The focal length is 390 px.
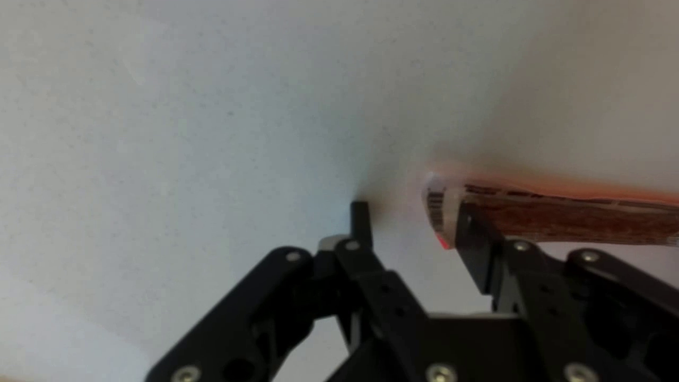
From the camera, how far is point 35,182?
12.3cm

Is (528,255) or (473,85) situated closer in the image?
(528,255)

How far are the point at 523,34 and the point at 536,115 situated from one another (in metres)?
0.039

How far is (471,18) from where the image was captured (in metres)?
0.148

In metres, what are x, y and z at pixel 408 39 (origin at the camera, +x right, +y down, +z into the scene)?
(0.024, -0.056, 0.143)

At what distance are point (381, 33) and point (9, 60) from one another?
0.112 m

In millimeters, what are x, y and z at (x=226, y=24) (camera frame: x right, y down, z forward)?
(-36, -52, 121)

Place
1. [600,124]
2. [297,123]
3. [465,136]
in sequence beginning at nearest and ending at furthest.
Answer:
[297,123]
[465,136]
[600,124]

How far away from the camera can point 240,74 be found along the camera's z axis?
0.129 metres

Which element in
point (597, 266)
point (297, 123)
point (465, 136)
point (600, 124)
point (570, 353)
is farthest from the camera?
point (600, 124)

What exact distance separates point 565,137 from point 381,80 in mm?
106

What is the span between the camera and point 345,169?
0.158m

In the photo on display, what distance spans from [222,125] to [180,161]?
0.019m

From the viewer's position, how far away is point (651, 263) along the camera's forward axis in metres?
0.266

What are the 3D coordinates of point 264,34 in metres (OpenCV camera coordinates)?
(-0.025, -0.051, 0.126)

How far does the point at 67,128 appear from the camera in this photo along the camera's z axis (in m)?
0.119

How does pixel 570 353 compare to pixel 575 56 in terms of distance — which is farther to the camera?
pixel 575 56

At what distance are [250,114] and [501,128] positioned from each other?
111mm

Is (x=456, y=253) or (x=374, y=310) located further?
(x=456, y=253)

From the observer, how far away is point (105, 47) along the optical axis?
113mm

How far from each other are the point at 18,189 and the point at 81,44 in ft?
0.166

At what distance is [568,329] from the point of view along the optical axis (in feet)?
0.269

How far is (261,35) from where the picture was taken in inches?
4.96
